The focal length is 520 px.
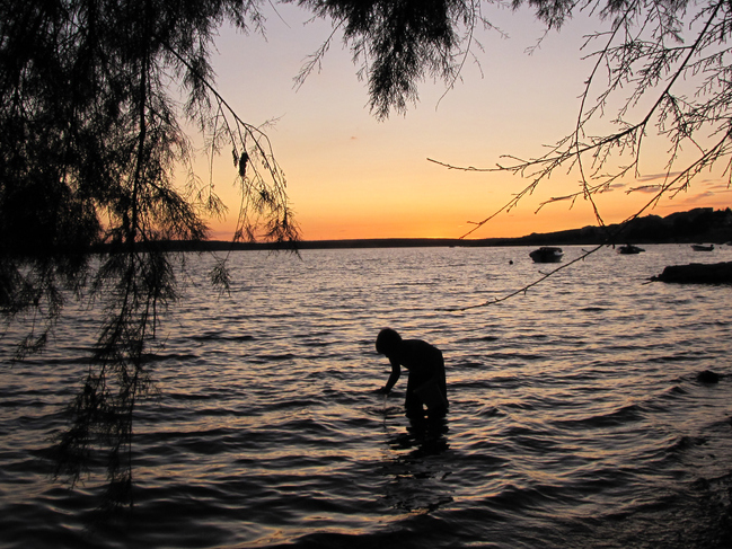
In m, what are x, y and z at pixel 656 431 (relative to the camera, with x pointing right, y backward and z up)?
(4.42, -7.75, -2.38)

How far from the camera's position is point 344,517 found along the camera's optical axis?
5200 mm

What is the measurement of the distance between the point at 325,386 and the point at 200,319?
13326 mm

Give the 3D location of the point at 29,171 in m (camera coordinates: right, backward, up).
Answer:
(-1.74, -2.81, 0.53)

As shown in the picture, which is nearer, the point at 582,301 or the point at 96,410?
the point at 96,410

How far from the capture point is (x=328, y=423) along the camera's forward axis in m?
8.45

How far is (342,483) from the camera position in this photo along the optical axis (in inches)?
241

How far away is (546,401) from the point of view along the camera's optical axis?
31.6 feet

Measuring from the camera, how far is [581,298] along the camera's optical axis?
30868mm

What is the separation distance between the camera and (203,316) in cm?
2408

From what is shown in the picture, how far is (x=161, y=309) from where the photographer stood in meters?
3.00

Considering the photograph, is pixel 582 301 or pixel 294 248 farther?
pixel 582 301

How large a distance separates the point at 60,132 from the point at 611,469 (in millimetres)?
6623

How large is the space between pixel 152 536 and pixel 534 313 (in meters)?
21.2

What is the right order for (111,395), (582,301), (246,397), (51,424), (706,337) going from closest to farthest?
1. (111,395)
2. (51,424)
3. (246,397)
4. (706,337)
5. (582,301)

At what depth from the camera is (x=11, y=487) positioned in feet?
19.6

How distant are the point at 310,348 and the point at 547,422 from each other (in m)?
8.66

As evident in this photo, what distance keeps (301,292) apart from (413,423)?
3173 centimetres

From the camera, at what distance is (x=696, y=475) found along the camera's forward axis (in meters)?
6.02

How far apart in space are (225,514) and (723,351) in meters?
14.4

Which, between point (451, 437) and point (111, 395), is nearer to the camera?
point (111, 395)

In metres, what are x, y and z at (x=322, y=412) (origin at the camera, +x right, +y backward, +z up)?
(-0.76, -9.12, -2.39)

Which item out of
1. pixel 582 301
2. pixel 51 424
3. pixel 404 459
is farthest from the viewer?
pixel 582 301
